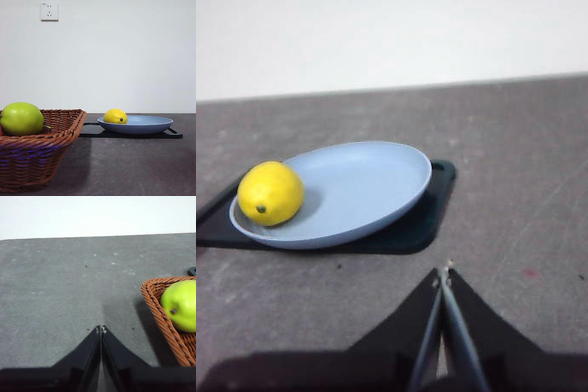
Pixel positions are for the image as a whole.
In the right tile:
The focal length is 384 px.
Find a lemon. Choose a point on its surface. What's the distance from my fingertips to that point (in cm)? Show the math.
Where the fingertips would meet: at (445, 296), depth: about 12.3 cm
Lemon: at (270, 193), depth: about 34.8 cm
Ahead = object depth - fingertip depth = 34.8 - 12.3 = 22.5 cm
Right of the fingertips: about -15.6 cm
Down from the fingertips: about -3.9 cm
Straight-line distance = sqrt(ahead^2 + right^2 + down^2) = sqrt(22.5^2 + (-15.6)^2 + (-3.9)^2) = 27.7 cm
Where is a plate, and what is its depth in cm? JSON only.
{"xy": [363, 183], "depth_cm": 42.6}
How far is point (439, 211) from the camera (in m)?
0.371
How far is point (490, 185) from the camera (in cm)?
41.4
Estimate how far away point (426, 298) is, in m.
0.104
